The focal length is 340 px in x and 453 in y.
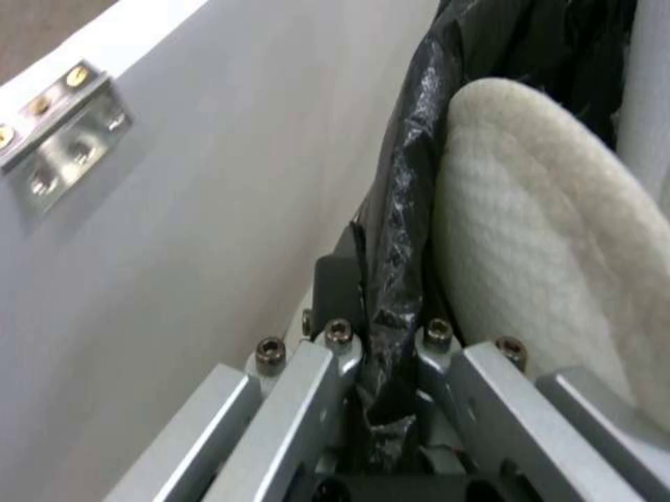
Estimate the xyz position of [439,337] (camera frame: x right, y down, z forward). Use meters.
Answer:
(0.030, 0.019, 0.096)

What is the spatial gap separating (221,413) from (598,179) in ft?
0.32

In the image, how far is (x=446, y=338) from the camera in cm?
9.6

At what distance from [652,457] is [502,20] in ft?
0.40

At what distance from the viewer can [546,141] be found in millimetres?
92

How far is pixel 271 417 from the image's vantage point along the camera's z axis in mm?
70

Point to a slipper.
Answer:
(531,245)

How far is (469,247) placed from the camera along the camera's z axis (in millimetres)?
118

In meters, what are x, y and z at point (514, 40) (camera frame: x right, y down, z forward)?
(0.076, -0.065, 0.142)

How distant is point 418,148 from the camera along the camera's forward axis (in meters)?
0.11

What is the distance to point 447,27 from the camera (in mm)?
128

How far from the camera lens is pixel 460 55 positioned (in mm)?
128

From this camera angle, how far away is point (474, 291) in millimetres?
119
